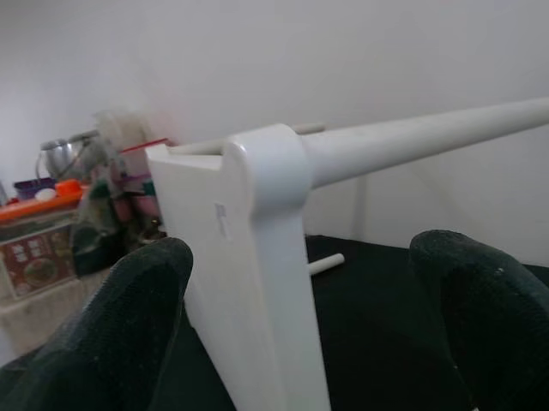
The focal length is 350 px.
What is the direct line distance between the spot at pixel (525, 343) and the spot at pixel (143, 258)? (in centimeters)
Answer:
7.8 centimeters
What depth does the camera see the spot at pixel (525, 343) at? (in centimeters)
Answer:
6.2 centimeters
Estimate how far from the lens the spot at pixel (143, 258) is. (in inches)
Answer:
3.1 inches
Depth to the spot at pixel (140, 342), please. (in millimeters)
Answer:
68 millimeters
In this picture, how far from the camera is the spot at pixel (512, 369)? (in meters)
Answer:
0.063 meters
